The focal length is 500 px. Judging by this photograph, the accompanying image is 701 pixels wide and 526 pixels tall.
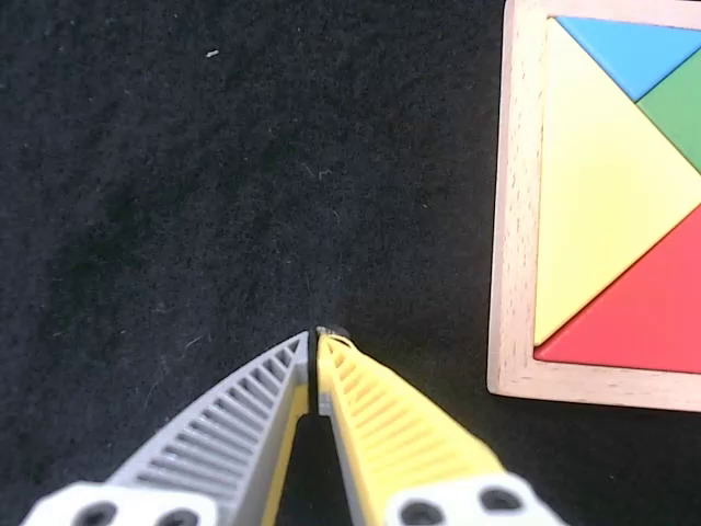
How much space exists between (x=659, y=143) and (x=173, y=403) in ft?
0.503

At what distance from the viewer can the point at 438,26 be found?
146 mm

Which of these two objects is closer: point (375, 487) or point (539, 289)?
point (375, 487)

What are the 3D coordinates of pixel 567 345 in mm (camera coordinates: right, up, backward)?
(61, -23, -133)

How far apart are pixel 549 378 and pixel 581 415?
0.050 ft

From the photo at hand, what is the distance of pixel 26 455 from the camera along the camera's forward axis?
133 mm

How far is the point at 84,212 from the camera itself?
14.0cm

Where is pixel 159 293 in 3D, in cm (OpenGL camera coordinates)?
(-4.9, -1.0, -13.8)

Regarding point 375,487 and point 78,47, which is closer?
point 375,487

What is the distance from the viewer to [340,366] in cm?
11.3

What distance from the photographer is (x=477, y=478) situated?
0.077 meters

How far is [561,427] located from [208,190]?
0.384 ft

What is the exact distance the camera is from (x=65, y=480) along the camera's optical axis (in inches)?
5.21

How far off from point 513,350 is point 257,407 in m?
0.071

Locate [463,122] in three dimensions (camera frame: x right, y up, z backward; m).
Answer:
(0.036, 0.039, -0.143)

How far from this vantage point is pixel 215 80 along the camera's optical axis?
14.4 centimetres

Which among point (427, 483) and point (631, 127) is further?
point (631, 127)

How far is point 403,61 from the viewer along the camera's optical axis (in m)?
0.145

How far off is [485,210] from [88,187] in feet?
0.367

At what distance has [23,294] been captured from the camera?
137 mm

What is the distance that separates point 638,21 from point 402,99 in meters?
0.073
